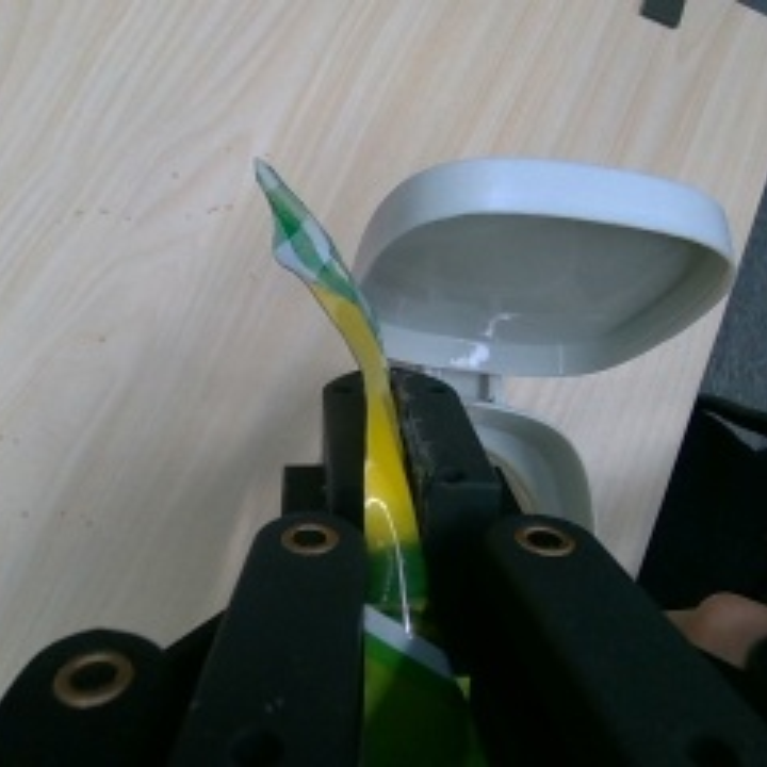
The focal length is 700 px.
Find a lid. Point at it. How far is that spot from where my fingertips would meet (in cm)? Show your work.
Where the fingertips would meet: at (382, 429), depth ≈ 11.4 cm
Lid: at (541, 263), depth ≈ 15.0 cm
Ahead = object depth − fingertip depth = 15.0 − 11.4 = 3.6 cm
Right of the fingertips ≈ 3.8 cm
Down from the fingertips ≈ -3.4 cm
Straight-line distance = √(ahead² + right² + down²) = √(3.6² + 3.8² + (-3.4)²) = 6.2 cm
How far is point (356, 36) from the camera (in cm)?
34.2
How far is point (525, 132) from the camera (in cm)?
33.9
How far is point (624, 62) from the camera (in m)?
0.357
